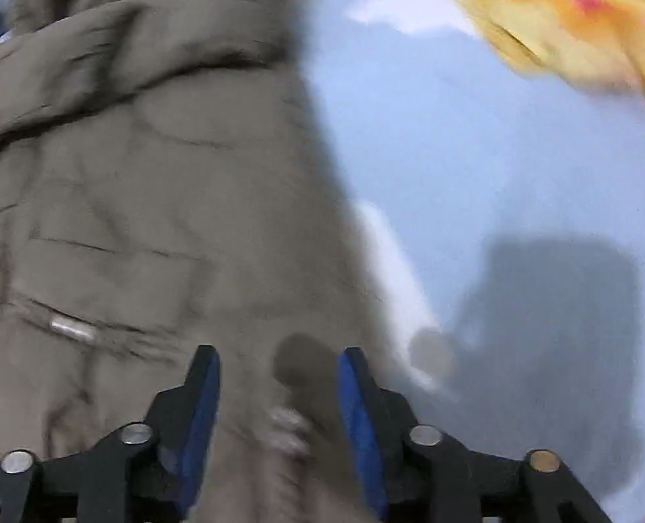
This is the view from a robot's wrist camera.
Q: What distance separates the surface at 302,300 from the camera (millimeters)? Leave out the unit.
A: 163
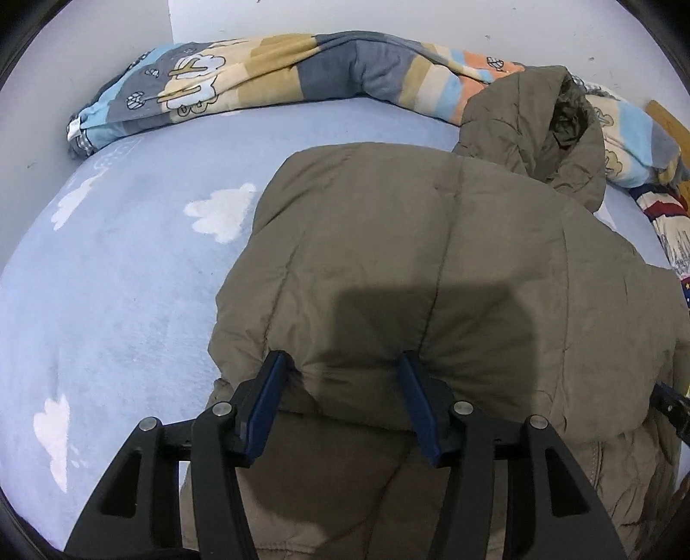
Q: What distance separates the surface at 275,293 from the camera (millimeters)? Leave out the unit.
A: 123
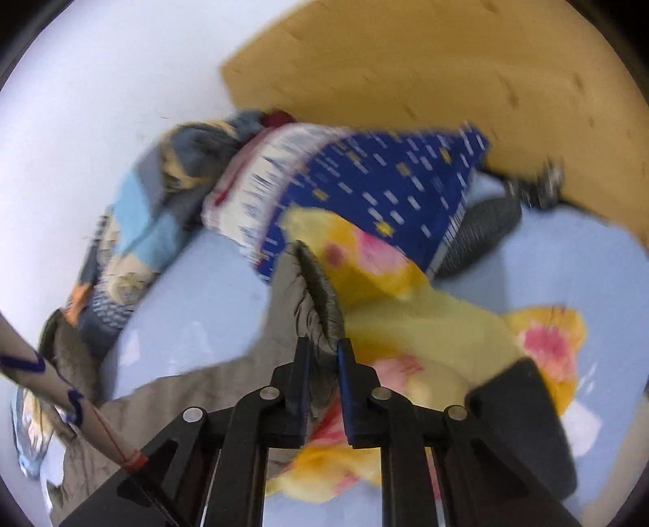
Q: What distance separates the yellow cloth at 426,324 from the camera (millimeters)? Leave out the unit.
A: 208
